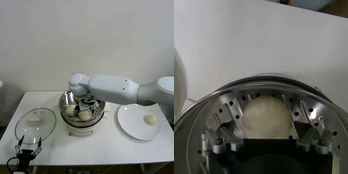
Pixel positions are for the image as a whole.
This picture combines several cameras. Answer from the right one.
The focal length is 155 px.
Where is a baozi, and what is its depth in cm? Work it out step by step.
Location: (264, 117)
Opposite edges: (241, 117), (291, 117)
Span in pixels = 291 - 241 = 50 px
Actual span ≈ 7.3 cm
Depth = focal length × actual span / span in pixels = 155 × 7.3 / 50 = 22.6 cm
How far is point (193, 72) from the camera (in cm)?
40.1
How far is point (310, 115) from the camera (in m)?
0.25
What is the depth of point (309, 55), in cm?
37.0
